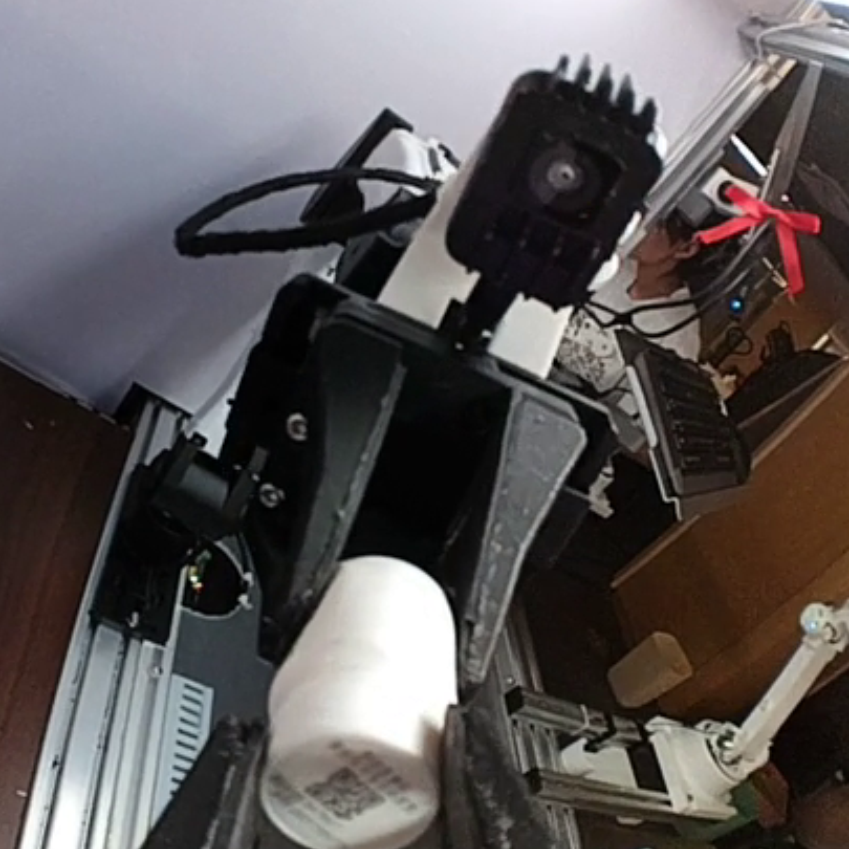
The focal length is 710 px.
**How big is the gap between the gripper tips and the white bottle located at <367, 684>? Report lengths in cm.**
1.2cm.

